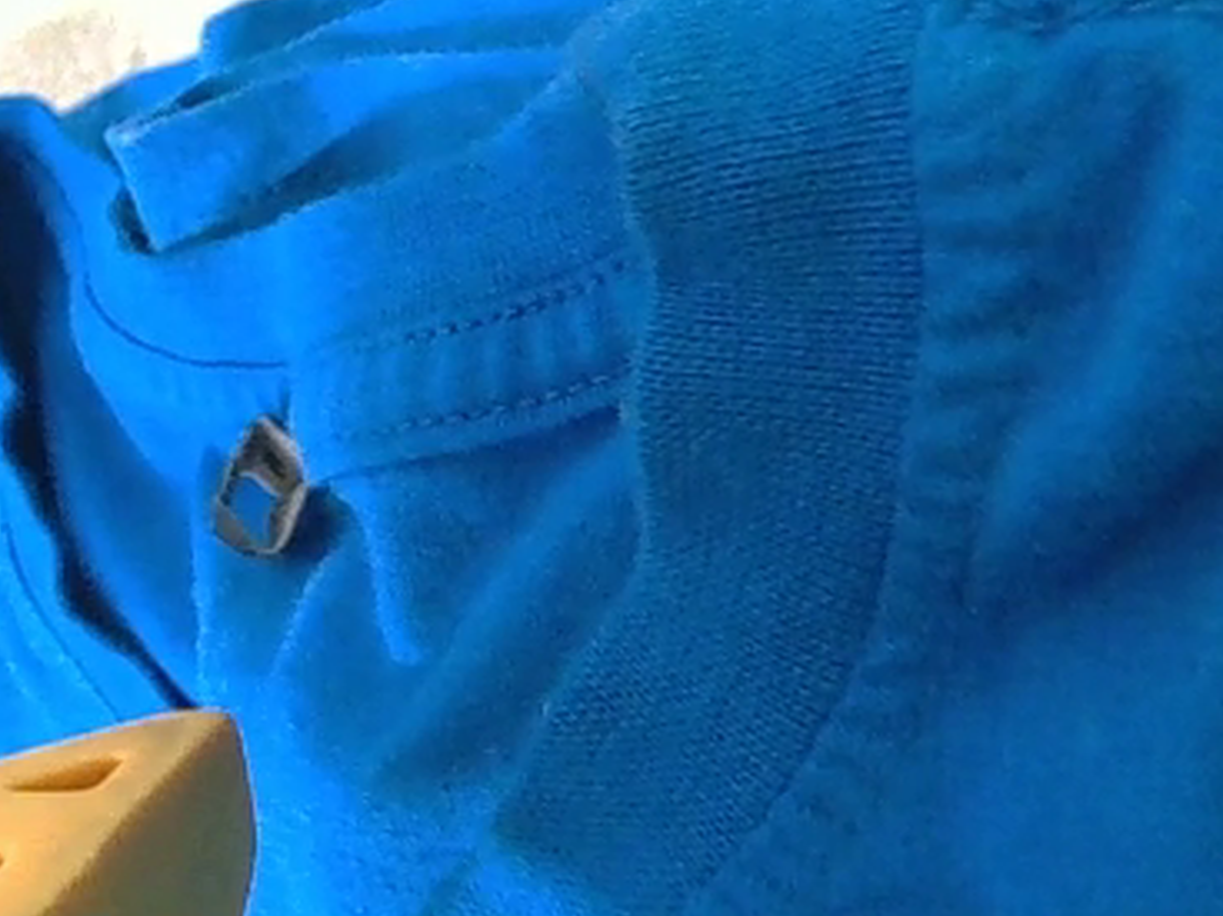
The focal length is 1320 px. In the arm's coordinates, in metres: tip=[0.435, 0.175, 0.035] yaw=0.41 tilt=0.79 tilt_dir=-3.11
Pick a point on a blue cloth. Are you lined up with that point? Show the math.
Blue cloth: at (941, 341)
Going straight down, the gripper lands at: (671, 771)
Error right in the picture ≈ 0.022 m
Error up in the picture ≈ 0.036 m
Picture right, in the arm's axes = (cos(yaw), sin(yaw)) = (cos(0.41), sin(0.41)) = (0.917, 0.399)
Picture up, in the arm's axes = (-sin(yaw), cos(yaw)) = (-0.399, 0.917)
Move = error right · picture right + error up · picture up = 0.022 · (0.917, 0.399) + 0.036 · (-0.399, 0.917) = (0.006, 0.042) m
New position = tip + move = (0.435, 0.175) + (0.006, 0.042) = (0.441, 0.217) m
Length of the move = √(0.006² + 0.042²) = 0.042 m
Lined up (within 0.02 m)? 0.042 ≥ 0.02, so no
